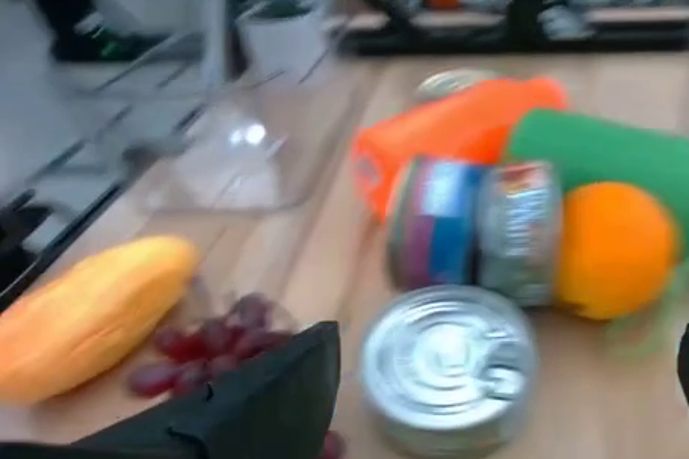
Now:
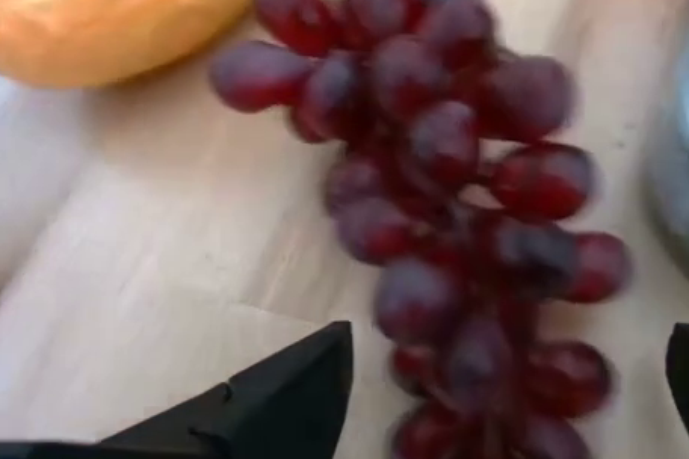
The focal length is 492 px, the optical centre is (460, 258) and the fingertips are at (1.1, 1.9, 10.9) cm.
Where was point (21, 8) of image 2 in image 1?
[15, 367]
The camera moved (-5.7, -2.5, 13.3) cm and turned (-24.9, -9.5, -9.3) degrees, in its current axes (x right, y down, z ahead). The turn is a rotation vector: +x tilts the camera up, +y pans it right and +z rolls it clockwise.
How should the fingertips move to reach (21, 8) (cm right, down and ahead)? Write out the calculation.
Same point in image 1: (15, 367)
Lens distortion: small
With the camera's turn undone = (15, 367) rotated by (24.9, 9.5, 9.3) degrees = (141, 89)
Shift in x = 141 - 21 = 120 px
Pixels from centre = 141 - 460 = -319 px
Depth = (focal length * move right - pixels from centre * move ahead) / shift = (492 * (-5.7) - (-319) * 13.3) / 120 = (-2804.4 - (-4242.7)) / 120 = 1438.3 / 120 = 12.0 cm
Right of the camera = (x - centre x) * depth / focal length = (21 - 460) * 12.0 / 492 = -10.7 cm
Down from the camera = (y - centre y) * depth / focal length = (8 - 258) * 12.0 / 492 = -6.1 cm
From the fingertips = (right, down, depth) - fingertips = (-10.7, -6.1, 12.0) - (1.1, 1.9, 10.9) = (-11.8, -8.0, 1.1) cm
If I closed now, would that point be between the fingertips? no
